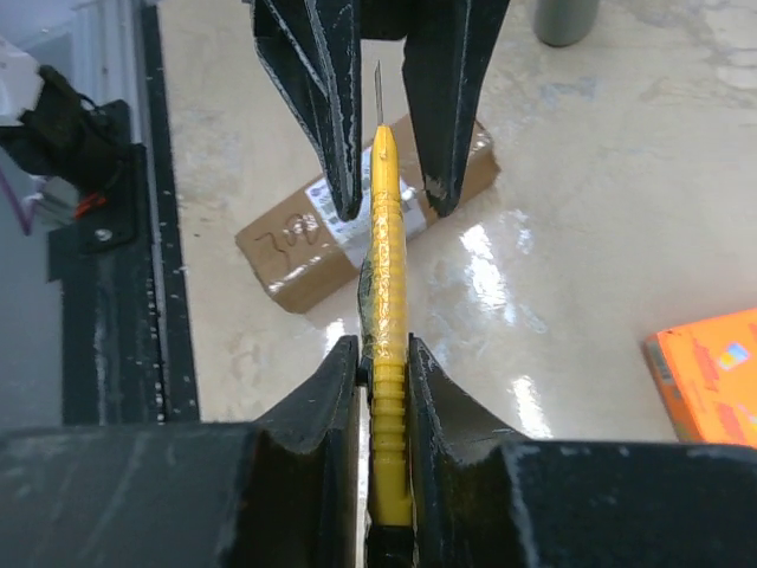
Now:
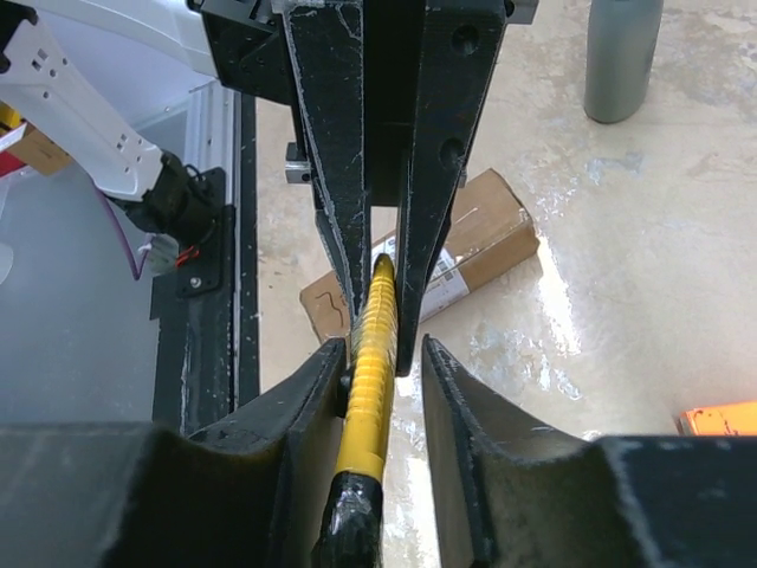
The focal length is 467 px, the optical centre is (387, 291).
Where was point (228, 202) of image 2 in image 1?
[136, 141]
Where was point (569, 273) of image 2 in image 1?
[528, 204]
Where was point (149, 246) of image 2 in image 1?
[39, 196]
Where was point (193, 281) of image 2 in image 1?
[99, 233]
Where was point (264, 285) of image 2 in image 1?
[189, 234]
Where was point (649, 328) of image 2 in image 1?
[611, 255]
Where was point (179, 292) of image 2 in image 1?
[82, 248]
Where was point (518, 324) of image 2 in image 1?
[479, 260]
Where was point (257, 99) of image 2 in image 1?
[161, 20]
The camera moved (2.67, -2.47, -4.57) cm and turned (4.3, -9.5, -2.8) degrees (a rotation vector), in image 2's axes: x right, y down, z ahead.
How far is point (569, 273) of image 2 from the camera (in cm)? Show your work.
Match in image 1: (528, 204)
Lens distortion: small
Corrected for the turn = (528, 204) rotated by (-4.3, 9.5, 2.8) degrees = (619, 245)
Parallax in x = 619 - 569 = 50 px
Pixels from centre = 619 - 387 = 232 px
Depth = (focal length × move right - pixels from centre × move ahead) / parallax = (467 × 2.67 - 232 × (-4.57)) / 50 = (1246.89 - (-1060.24)) / 50 = 2307.13 / 50 = 46.1 cm
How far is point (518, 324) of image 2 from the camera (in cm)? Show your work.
Match in image 1: (479, 260)
Lens distortion: small
Corrected for the turn = (479, 260) rotated by (-4.3, 9.5, 2.8) degrees = (563, 301)
Parallax in x = 563 - 518 = 45 px
Pixels from centre = 563 - 387 = 176 px
Depth = (focal length × move right - pixels from centre × move ahead) / parallax = (467 × 2.67 - 176 × (-4.57)) / 45 = (1246.89 - (-804.32)) / 45 = 2051.21 / 45 = 45.6 cm
